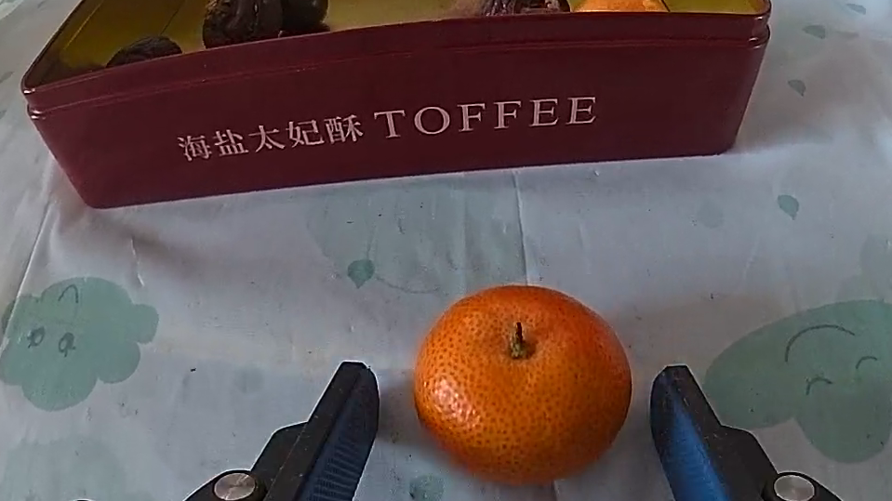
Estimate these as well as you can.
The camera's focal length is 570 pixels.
In the picture, is moving to the dark wrinkled fruit at column 242, row 13 from the centre a move away from or towards the left edge? -> Towards
To pass between the dark wrinkled fruit at column 242, row 13 and the tangerine at column 521, row 374 without going around either, which side of the tangerine at column 521, row 374 should the fingers skim past, right or left? -> Left
Pulled directly away from the camera, would the tangerine at column 521, row 374 lead the way ahead of the dark wrinkled fruit at column 242, row 13? -> No
Pulled directly away from the camera, would the tangerine at column 521, row 374 lead the way ahead of the dark wrinkled fruit at column 242, row 13? -> No
